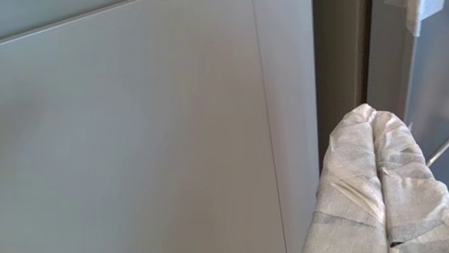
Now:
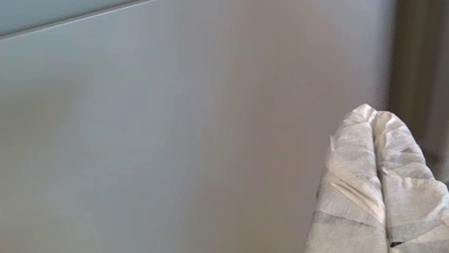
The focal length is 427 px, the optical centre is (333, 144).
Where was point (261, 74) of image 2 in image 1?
[176, 105]
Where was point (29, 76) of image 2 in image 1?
out of view
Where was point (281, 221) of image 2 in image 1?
out of view
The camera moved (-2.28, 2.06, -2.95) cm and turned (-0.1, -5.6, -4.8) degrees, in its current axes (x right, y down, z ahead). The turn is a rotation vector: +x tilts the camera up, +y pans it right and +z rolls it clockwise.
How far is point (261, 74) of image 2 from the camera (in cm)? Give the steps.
Same point in image 1: (176, 105)
Lens distortion: small
Without the rotation = (176, 105) rotated by (0.1, 5.6, 4.8) degrees = (225, 95)
Shift in x = 225 - 261 = -36 px
Pixels from centre = 225 - 333 = -108 px
Depth = (focal length · move right - pixels from centre · move ahead) / shift = (427 · (-2.28) - (-108) · (-2.95)) / (-36) = (-973.56 - 318.6) / (-36) = -1292.16 / (-36) = 35.9 cm
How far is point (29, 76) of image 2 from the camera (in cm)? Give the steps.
Same point in image 1: out of view, so can't triangulate
Estimated depth ≈ 24.4 cm
